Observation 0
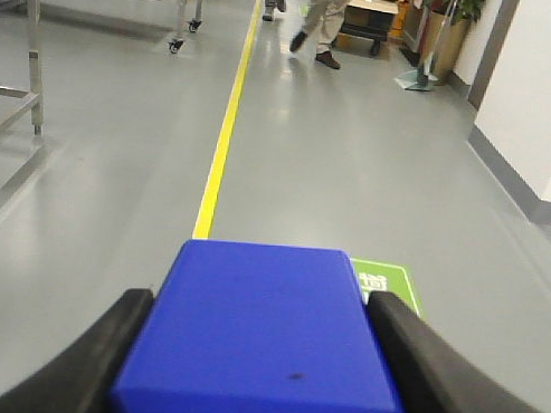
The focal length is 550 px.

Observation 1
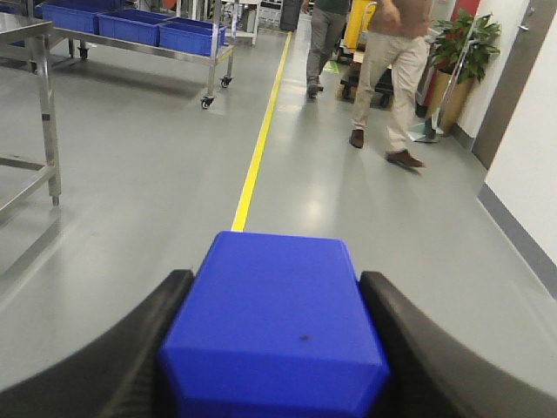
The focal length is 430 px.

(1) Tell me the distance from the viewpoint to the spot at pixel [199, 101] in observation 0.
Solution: The spot at pixel [199, 101] in observation 0 is at a depth of 10.4 feet.
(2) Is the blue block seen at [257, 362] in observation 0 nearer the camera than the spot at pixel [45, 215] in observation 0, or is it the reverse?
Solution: Out of the blue block seen at [257, 362] in observation 0 and the spot at pixel [45, 215] in observation 0, closest to the camera is the blue block seen at [257, 362] in observation 0.
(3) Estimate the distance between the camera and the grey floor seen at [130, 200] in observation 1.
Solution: The camera sees the grey floor seen at [130, 200] in observation 1 at a depth of 6.8 feet.
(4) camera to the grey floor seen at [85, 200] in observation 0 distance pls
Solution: By my estimate, the grey floor seen at [85, 200] in observation 0 is 6.7 feet from the camera.
